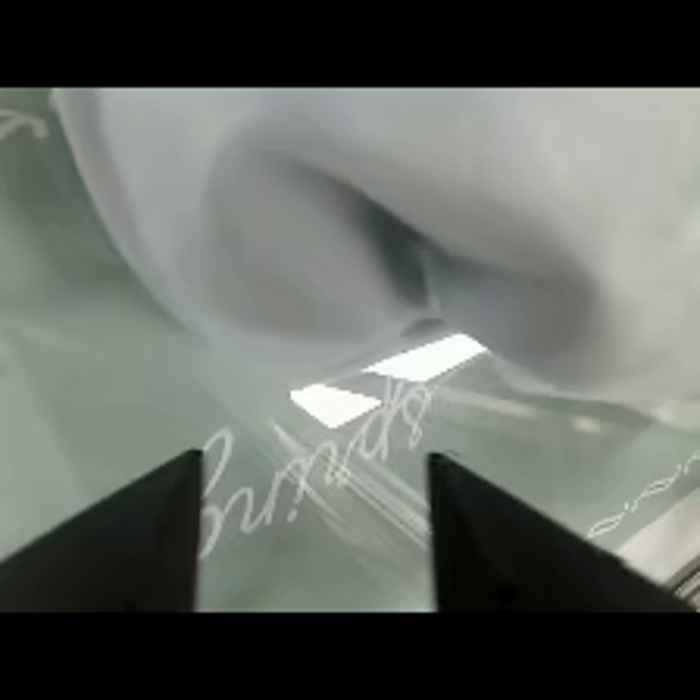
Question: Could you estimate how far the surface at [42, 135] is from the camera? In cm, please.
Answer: Approximately 16.8 cm.

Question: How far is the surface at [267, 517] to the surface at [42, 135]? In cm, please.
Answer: About 12.5 cm, straight-line.

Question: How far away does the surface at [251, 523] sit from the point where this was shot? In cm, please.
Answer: The surface at [251, 523] sits about 22.9 cm away.

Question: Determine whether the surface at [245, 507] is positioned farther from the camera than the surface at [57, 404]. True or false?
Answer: True

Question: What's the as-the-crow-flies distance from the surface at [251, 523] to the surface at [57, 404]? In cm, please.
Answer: It's about 7.3 cm.

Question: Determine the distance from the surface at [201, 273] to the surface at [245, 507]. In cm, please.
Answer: Looks like 7.4 cm.

